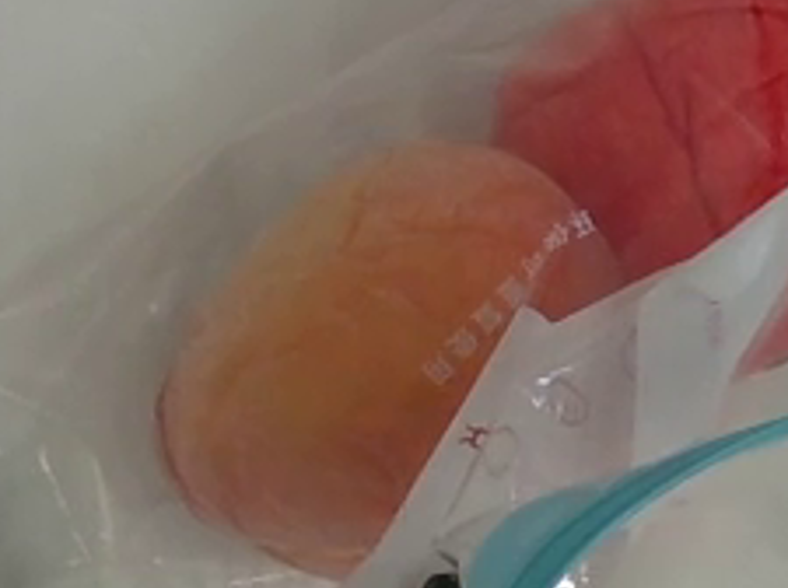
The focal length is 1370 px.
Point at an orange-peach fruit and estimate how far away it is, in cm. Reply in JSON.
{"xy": [355, 344], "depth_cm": 18.2}
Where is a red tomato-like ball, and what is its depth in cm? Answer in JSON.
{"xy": [709, 106], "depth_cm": 20.1}
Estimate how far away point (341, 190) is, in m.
0.201
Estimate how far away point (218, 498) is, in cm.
19.6
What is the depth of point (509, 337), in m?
0.176
